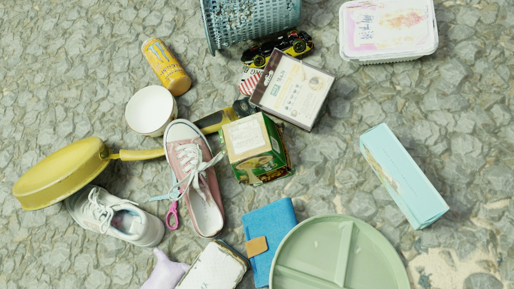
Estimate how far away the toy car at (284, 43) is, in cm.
77.5
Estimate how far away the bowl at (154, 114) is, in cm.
79.3
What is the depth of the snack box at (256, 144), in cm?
68.3
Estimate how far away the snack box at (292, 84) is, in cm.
68.5
